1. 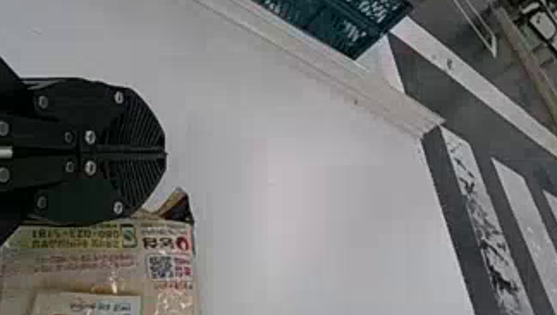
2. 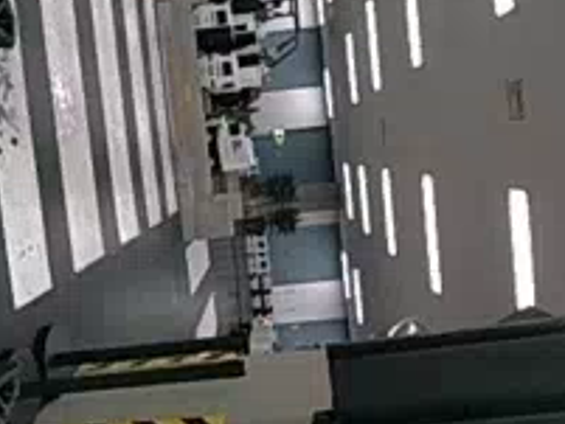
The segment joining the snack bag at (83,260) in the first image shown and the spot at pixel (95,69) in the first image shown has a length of 15.1 centimeters.
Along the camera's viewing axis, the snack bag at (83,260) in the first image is 20.7 centimeters out.
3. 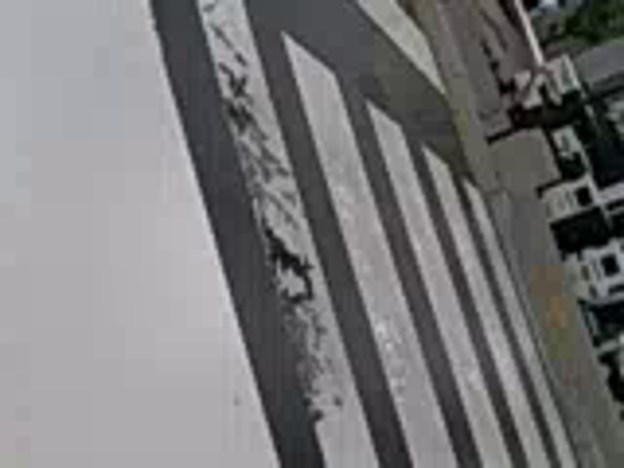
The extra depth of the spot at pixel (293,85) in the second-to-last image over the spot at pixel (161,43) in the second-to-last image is 796.3 centimeters.
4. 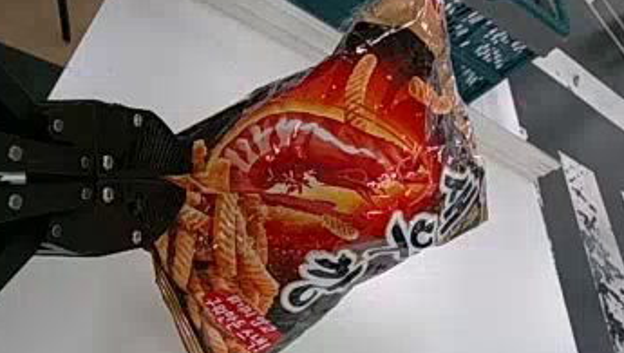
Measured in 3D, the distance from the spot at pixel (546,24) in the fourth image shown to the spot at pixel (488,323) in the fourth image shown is 33.4 centimeters.
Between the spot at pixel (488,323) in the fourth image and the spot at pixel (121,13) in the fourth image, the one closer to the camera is the spot at pixel (121,13) in the fourth image.
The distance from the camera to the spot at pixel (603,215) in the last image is 250.7 centimeters.
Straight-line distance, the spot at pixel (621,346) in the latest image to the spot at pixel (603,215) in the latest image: 86.6 centimeters.
